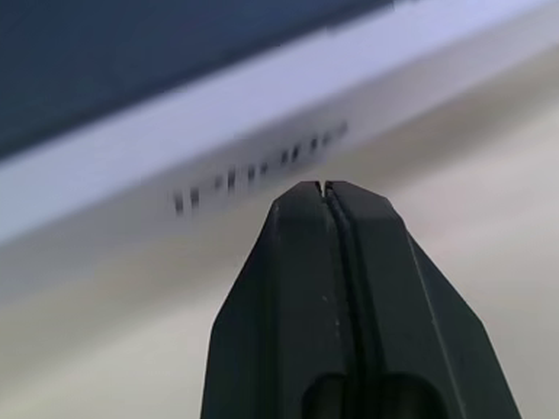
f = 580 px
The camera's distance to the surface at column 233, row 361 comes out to seven centimetres.
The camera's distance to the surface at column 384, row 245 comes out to seven centimetres.
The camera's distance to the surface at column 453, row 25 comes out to nine centimetres.
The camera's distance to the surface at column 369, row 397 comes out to six centimetres.
